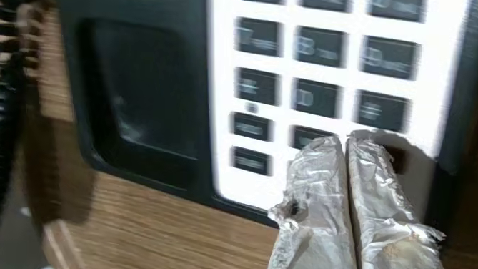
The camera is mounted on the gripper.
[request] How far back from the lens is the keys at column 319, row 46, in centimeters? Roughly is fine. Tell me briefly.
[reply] In camera coordinates, the keys at column 319, row 46 has a depth of 13 centimeters.
